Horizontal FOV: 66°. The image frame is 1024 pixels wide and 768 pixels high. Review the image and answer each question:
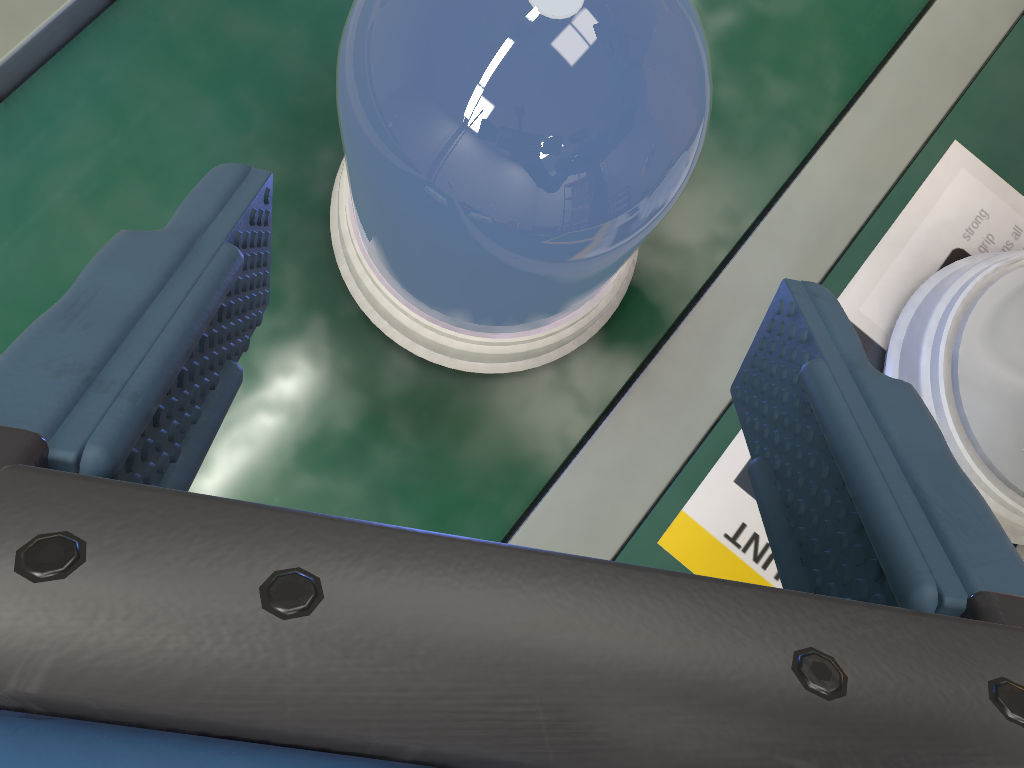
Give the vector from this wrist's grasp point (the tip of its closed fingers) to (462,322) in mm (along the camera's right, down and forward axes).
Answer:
(-25, -10, 212)

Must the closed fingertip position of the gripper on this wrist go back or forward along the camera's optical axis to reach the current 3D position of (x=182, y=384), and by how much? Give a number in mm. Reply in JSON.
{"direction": "back", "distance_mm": 45}

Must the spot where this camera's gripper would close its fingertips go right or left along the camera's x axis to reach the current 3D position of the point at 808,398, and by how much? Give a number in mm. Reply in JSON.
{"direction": "right", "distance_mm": 45}

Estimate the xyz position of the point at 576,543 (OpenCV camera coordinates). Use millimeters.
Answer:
(32, 80, 397)

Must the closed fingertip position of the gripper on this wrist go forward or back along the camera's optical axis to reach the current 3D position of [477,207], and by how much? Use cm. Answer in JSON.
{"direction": "forward", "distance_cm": 10.3}

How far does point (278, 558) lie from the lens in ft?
0.206

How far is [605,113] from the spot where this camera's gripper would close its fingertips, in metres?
0.114

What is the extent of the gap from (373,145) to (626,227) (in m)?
0.090

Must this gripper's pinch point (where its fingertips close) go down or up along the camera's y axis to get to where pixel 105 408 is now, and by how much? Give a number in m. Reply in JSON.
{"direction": "down", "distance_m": 0.021}

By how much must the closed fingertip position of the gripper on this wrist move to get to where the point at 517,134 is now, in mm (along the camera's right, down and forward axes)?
(0, -58, 88)

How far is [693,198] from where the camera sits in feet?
1.451

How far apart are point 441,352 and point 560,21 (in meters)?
0.193

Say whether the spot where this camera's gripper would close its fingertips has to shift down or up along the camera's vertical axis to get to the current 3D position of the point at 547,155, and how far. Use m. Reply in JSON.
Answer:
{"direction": "up", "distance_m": 0.052}

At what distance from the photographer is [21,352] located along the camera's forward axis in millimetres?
89

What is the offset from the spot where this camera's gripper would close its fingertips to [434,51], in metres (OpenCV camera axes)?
(-0.025, -0.083, 0.087)

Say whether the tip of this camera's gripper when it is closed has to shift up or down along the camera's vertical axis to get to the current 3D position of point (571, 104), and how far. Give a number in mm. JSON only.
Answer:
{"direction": "up", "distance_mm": 66}

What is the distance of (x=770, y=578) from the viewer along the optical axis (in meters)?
0.407

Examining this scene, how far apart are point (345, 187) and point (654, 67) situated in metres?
0.183

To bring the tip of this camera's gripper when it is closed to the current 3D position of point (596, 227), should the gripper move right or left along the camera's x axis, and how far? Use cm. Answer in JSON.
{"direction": "right", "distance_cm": 2.7}

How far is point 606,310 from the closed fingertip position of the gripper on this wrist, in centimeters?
26.8
